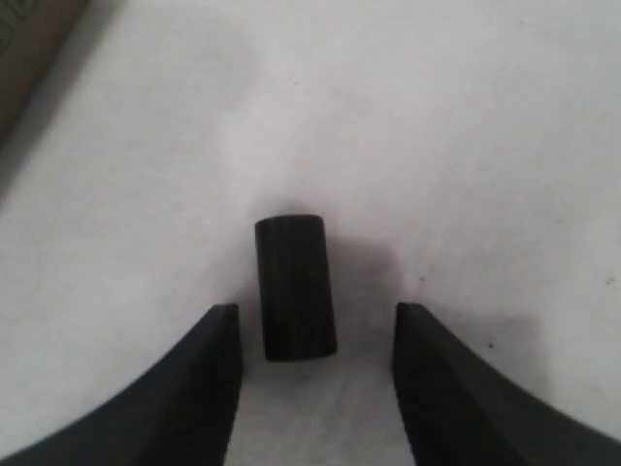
How far apart, point to point, are the surface at (332, 54) and the surface at (575, 72)? Answer: 3 inches
distance camera the surface at (575, 72) Answer: 6 inches
Give an estimate of the distance between the surface at (576, 189) and the surface at (106, 79). Answer: 6 inches
What is the direct line distance between the surface at (114, 87) and the surface at (543, 168)? Answer: 5 inches
what depth is the surface at (576, 189) at Answer: 5 inches
Tell me how far into the scene the surface at (332, 54) sits, measured from the camera. Answer: 6 inches
Work out how far the surface at (543, 168) is from the camera's viewpoint. Answer: 5 inches
